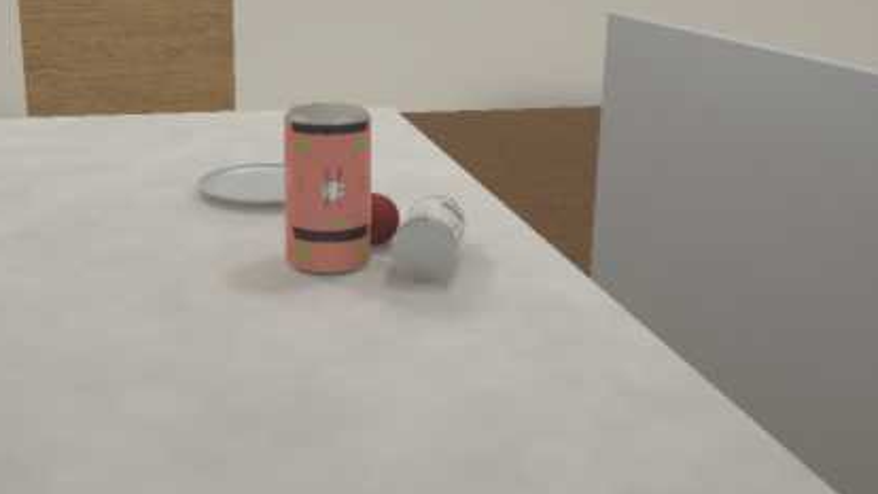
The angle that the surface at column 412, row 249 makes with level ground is 90°.
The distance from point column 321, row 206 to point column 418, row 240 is 7.6cm.
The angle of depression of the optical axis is 19°.
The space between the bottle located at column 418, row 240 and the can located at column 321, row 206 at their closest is 2.2cm.
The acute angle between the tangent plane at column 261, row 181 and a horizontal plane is 2°.
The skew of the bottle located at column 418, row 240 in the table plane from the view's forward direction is 7°.
